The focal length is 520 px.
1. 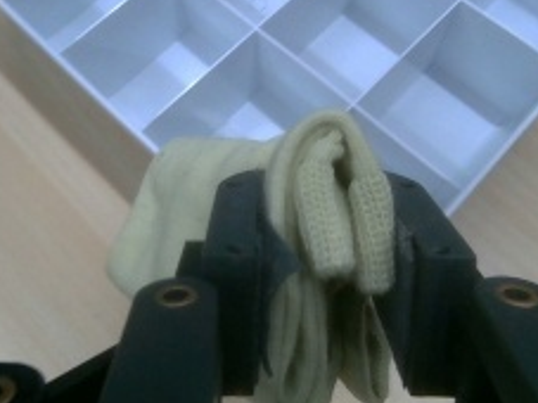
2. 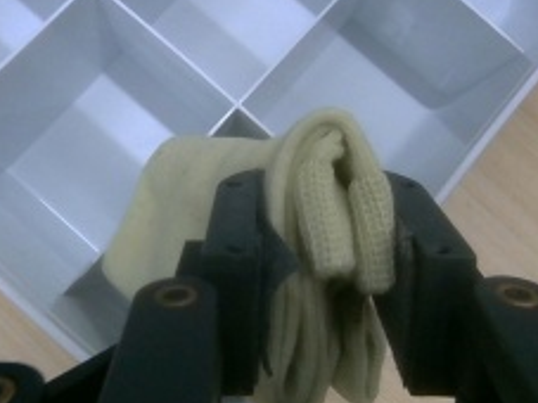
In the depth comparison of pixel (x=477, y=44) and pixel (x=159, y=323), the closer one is pixel (x=159, y=323).
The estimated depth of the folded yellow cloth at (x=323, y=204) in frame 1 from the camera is 9 cm.
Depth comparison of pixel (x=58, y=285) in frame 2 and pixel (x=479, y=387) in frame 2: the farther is pixel (x=58, y=285) in frame 2.
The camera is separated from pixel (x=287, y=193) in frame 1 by 9 cm.
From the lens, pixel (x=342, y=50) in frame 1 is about 30 cm away.
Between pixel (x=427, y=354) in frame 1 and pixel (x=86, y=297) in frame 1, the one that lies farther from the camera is pixel (x=86, y=297) in frame 1.
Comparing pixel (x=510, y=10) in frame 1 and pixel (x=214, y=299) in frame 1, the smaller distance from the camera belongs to pixel (x=214, y=299) in frame 1.
